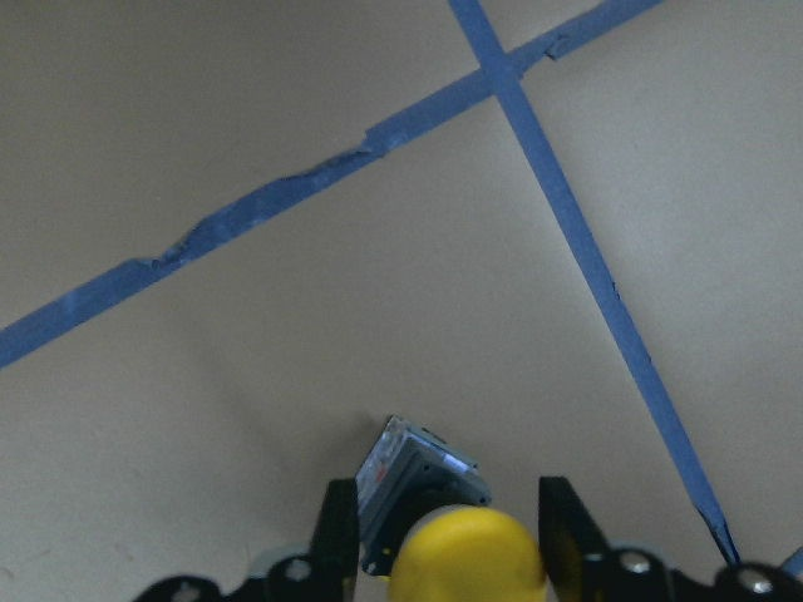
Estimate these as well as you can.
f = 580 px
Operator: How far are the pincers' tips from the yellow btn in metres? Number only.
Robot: 0.026
